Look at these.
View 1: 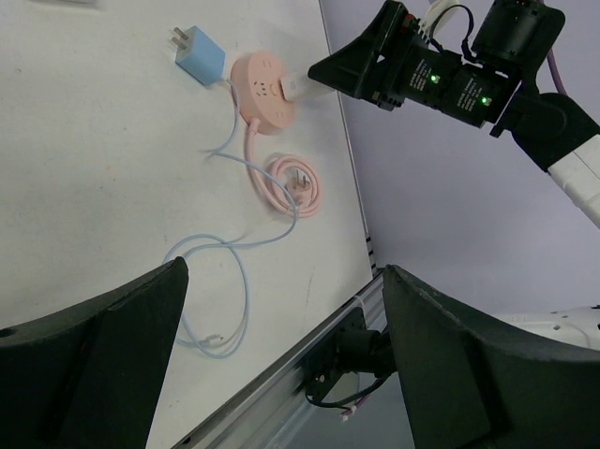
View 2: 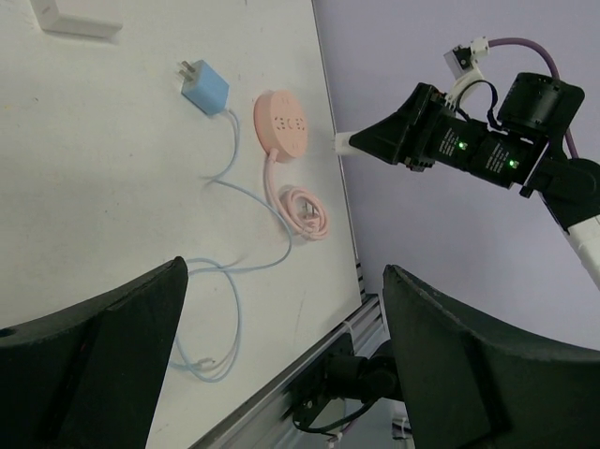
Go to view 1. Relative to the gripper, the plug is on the left.
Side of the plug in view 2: left.
